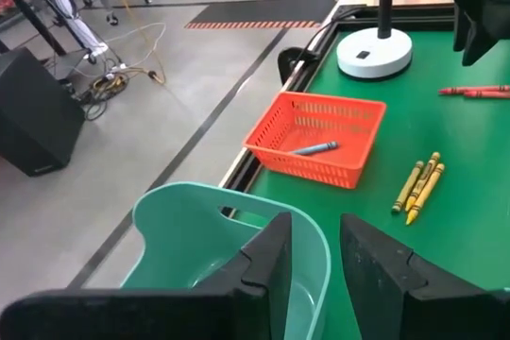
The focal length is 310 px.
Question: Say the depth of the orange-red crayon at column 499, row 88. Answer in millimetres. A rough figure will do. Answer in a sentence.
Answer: It's roughly 419 mm from the lens.

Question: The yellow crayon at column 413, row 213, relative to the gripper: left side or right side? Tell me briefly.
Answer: Right, as far as I can tell.

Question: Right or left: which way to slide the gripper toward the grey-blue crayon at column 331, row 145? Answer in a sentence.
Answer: That's right.

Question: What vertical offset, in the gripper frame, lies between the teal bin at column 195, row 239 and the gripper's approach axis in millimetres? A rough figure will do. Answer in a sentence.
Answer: That's 115 mm down, gripper frame.

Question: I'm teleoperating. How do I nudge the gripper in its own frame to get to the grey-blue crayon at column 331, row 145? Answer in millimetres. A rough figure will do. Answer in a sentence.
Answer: Go 45 mm to the right, 52 mm down and 305 mm forward.

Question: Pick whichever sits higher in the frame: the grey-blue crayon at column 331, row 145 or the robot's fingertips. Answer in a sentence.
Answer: The grey-blue crayon at column 331, row 145 is higher in the frame.

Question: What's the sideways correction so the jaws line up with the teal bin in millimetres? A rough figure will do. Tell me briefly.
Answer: Around 106 mm to the left.

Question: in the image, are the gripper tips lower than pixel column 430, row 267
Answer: No.

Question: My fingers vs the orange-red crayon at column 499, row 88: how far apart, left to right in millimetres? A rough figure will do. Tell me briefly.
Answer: Maybe 280 mm to the right.

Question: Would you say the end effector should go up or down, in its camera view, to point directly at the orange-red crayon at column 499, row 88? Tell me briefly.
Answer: Should be up.

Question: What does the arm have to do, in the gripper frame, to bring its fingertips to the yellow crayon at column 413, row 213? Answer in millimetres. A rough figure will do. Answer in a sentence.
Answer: The hand-frame displacement from the fingertips to the yellow crayon at column 413, row 213 is 122 mm to the right, 98 mm down and 196 mm forward.

